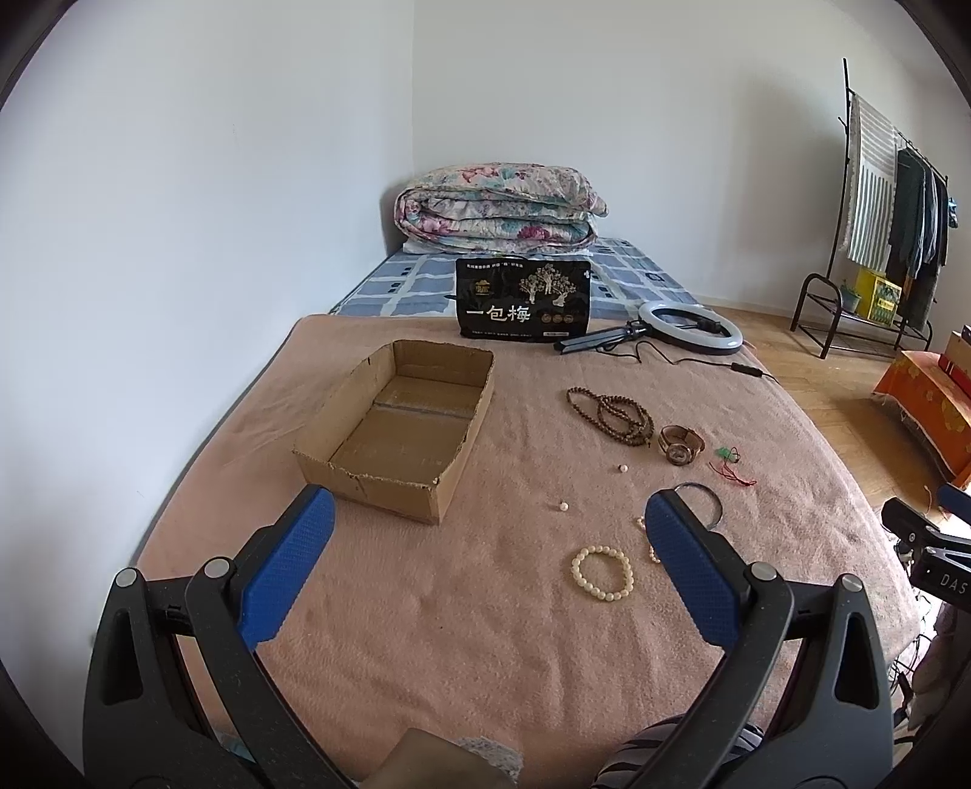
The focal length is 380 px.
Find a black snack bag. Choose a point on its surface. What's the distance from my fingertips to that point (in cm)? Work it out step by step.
Where the fingertips would meet: at (486, 480), depth ≈ 13.1 cm
Black snack bag: at (521, 300), depth ≈ 64.4 cm
Forward = object depth - fingertip depth = 64.4 - 13.1 = 51.3 cm
Right of the fingertips ≈ 6.0 cm
Down from the fingertips ≈ -17.9 cm
Total distance = √(forward² + right² + down²) = √(51.3² + 6.0² + (-17.9)²) = 54.7 cm
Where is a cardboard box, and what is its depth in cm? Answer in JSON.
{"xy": [392, 434], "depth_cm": 45.9}
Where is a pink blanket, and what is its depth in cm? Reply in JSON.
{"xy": [456, 628], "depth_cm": 26.4}
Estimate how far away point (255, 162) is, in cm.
47.9
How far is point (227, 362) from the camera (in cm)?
49.9
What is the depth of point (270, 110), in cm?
46.9
